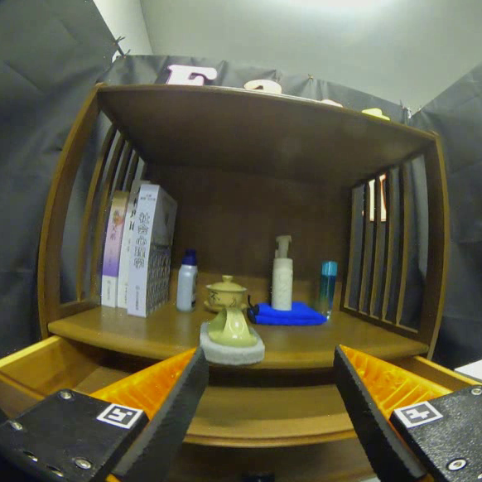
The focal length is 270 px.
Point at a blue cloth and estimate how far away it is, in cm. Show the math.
Location: (300, 317)
Endpoints: (255, 313), (320, 313)
Apparent size = 320 - 255 = 65 px
Physical size ≈ 11.9 cm
Depth = focal length * physical size / apparent size = 270 * 11.9 / 65 = 49.4 cm
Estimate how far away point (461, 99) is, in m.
0.87
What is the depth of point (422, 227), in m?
1.07
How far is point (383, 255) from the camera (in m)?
0.51
